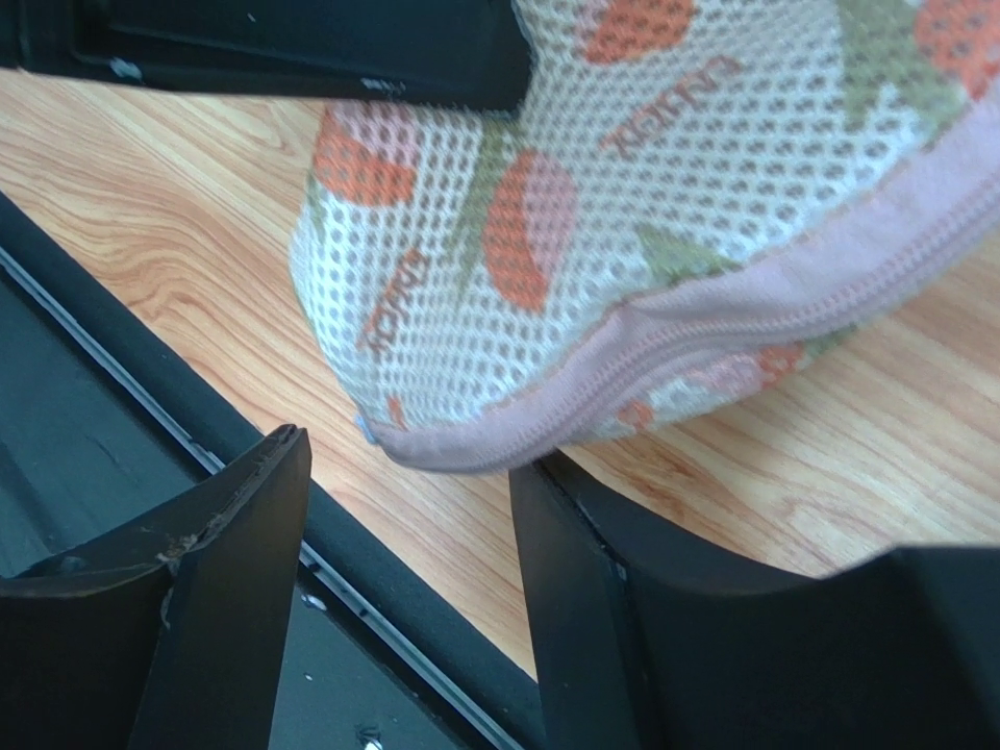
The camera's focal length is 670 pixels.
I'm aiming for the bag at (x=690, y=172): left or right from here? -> right
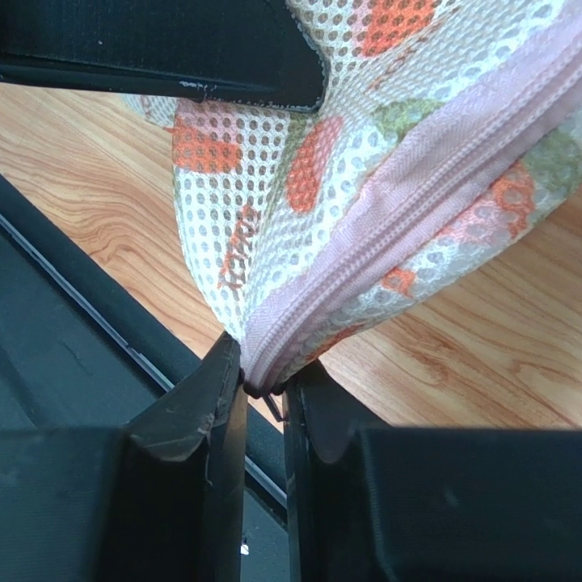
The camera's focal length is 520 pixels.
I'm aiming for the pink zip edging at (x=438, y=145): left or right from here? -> right
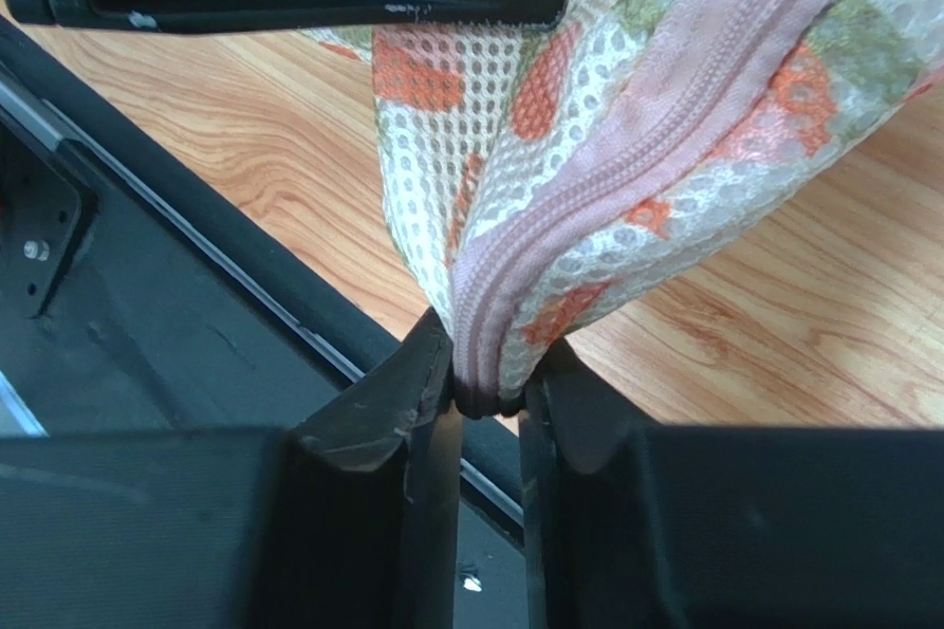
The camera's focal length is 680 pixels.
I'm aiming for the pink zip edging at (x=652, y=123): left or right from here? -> right
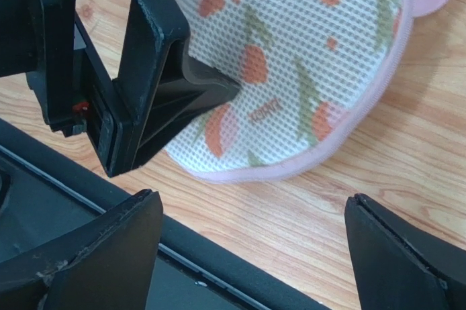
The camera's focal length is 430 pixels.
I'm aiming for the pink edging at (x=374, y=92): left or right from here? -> right
